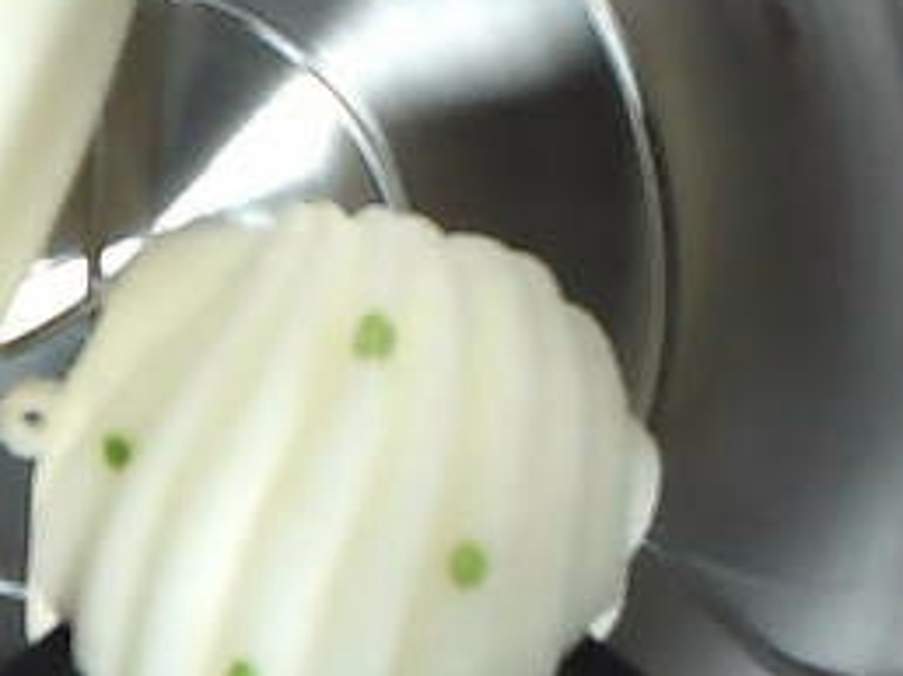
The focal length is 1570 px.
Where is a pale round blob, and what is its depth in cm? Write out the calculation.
Location: (341, 453)
Opposite edges: (78, 656), (656, 474)
Size in the image = sqrt((656 - 78)**2 + (656 - 474)**2) = 606 px
True size ~ 4.5 cm
Depth = focal length * true size / size in the image = 1570 * 4.5 / 606 = 11.7 cm
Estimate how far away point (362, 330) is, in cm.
11.3
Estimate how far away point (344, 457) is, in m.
0.11
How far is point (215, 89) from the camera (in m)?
0.20
